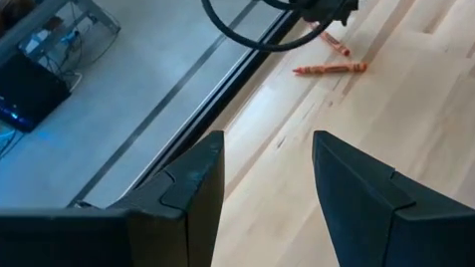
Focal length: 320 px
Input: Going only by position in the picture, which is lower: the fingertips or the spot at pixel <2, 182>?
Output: In the picture, the spot at pixel <2, 182> appears lower than the fingertips.
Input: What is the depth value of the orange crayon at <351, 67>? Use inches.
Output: 15.1 in from the camera.
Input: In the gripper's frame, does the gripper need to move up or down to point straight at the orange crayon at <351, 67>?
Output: Shift down.
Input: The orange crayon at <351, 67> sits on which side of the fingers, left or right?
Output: For the orange crayon at <351, 67>, it's right.
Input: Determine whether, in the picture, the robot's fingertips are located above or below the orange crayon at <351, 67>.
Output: The robot's fingertips appear below the orange crayon at <351, 67> in the picture.
